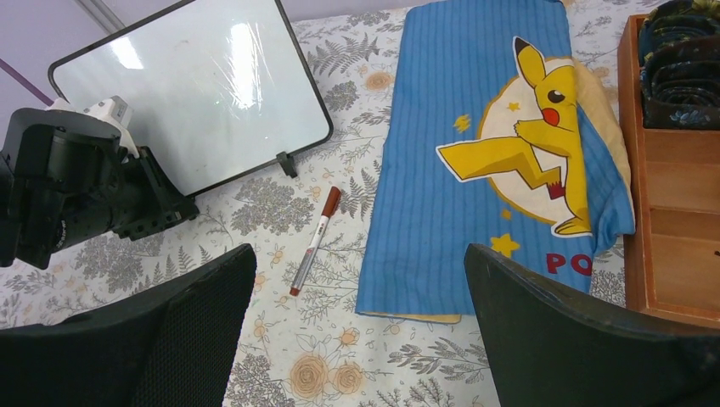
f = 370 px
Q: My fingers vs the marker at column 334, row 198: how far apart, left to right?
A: 3.6 cm left
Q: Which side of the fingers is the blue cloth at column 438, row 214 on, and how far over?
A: 8.2 cm right
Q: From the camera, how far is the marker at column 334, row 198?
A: 45.3 cm
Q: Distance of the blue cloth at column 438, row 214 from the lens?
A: 40.0 cm
